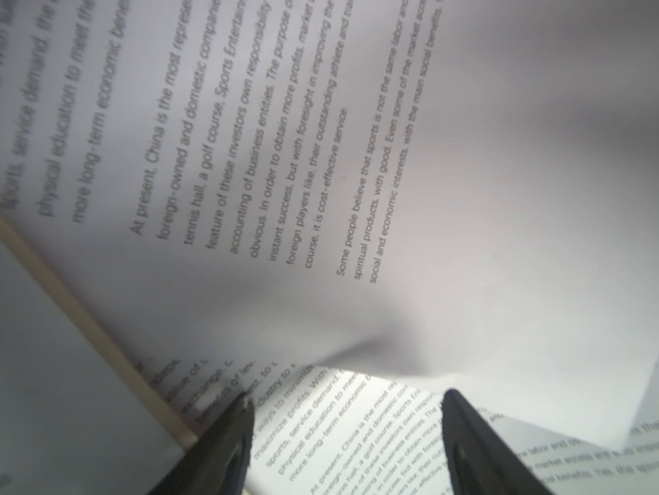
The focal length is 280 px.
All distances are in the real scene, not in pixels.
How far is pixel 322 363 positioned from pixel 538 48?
0.135 m

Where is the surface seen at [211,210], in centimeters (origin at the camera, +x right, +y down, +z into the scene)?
(-3.5, -1.0, 8.6)

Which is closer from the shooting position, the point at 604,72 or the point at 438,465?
the point at 604,72

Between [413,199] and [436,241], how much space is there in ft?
0.058

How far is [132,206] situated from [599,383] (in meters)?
0.166

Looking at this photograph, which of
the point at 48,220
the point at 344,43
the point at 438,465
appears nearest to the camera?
the point at 48,220

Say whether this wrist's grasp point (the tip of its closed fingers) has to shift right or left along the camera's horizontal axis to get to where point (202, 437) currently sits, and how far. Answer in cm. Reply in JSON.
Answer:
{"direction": "left", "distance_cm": 3.8}

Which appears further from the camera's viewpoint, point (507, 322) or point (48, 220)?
point (507, 322)

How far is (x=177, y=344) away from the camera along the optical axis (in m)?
0.087

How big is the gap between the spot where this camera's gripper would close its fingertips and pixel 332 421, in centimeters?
2.4

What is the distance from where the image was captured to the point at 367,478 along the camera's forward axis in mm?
123

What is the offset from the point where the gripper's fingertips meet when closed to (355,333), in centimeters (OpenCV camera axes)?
(0.5, -1.9, 1.7)

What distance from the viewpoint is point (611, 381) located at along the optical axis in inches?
3.81

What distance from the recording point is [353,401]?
0.379ft

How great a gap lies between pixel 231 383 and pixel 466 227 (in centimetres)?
9.9

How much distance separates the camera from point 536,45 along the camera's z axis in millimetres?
96

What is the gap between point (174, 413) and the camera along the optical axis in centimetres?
8.9

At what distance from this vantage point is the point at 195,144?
0.271 feet

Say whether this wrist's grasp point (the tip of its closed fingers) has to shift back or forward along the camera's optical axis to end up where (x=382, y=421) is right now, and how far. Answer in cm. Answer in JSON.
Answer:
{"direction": "forward", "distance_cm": 2.9}

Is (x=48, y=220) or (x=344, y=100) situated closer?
(x=48, y=220)

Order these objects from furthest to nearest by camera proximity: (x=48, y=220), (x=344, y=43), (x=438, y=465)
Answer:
(x=438, y=465) → (x=344, y=43) → (x=48, y=220)

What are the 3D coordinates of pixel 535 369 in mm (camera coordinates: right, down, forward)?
(78, 43, 100)

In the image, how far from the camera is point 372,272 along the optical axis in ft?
0.355

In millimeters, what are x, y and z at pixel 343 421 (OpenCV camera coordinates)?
(6, 67, 115)

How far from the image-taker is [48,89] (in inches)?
2.76

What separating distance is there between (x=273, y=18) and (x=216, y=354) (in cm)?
10.0

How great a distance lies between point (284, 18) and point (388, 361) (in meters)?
0.119
